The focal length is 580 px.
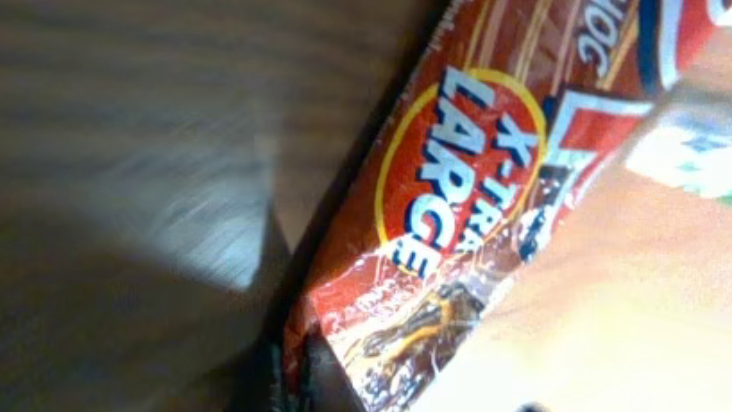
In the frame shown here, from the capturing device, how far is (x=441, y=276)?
4.42 inches

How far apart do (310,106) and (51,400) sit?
4.8cm

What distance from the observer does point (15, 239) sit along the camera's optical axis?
4.7cm

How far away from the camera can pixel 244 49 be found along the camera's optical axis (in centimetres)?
6.3

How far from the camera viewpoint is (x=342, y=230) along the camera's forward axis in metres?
0.099

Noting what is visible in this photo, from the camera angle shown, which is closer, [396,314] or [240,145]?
[240,145]

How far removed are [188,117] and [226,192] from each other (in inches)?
0.55

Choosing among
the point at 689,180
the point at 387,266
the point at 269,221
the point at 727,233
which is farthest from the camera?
the point at 727,233

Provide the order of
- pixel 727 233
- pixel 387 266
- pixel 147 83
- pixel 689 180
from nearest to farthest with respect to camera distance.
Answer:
pixel 147 83, pixel 387 266, pixel 689 180, pixel 727 233

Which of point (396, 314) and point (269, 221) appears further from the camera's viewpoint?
point (396, 314)

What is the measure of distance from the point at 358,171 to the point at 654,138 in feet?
1.216

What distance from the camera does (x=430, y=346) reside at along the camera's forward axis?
0.408 feet

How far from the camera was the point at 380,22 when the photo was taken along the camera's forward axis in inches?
3.40

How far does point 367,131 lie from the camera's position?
98 mm

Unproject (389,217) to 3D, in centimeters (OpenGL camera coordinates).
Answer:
(0.4, -0.2, -10.1)

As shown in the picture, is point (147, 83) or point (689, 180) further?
point (689, 180)

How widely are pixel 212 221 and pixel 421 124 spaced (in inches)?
1.71

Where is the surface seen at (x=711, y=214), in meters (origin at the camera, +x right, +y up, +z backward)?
(0.292, -0.005, -0.546)

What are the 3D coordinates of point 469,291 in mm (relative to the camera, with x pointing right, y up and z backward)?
(20, -17, -120)

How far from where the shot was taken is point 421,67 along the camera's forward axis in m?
0.099

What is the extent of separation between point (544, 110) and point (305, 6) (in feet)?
0.175

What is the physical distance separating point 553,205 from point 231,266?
0.067m

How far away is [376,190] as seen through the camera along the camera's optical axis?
10.0cm
